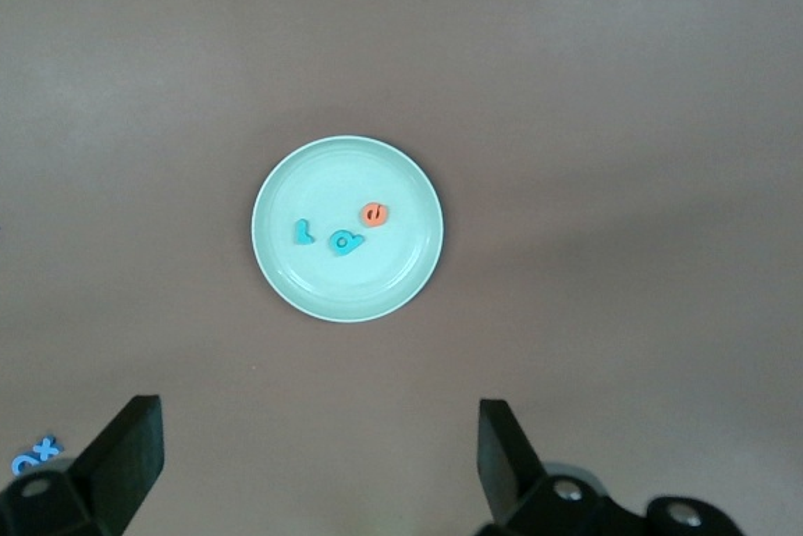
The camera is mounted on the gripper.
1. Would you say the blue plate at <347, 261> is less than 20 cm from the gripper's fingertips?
nope
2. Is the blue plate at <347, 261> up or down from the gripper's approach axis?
down
